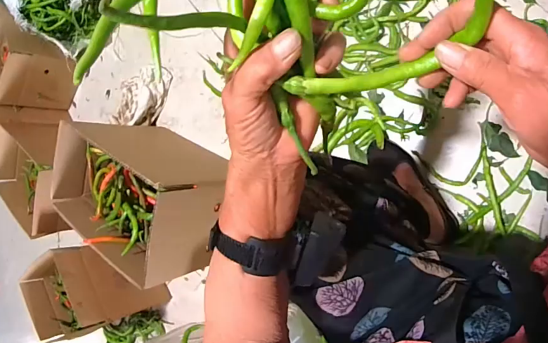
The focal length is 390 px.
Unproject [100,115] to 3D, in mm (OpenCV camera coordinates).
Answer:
(-589, -164, 1210)

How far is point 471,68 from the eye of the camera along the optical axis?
199 mm

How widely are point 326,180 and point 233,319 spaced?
173 millimetres

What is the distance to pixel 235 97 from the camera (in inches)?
9.62

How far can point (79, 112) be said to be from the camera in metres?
1.265

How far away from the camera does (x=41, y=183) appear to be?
0.833 metres

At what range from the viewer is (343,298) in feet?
1.334

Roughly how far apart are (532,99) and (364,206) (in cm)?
26.3

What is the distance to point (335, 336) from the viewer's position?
444 mm

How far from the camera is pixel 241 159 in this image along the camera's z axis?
28.8 cm

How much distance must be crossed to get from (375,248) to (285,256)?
0.124 metres

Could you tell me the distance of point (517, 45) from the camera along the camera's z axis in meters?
0.178

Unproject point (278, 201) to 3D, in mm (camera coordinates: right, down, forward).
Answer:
(3, 24, 309)

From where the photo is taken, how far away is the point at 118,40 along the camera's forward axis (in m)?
1.140

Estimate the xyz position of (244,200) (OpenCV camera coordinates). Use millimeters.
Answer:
(-23, 23, 304)
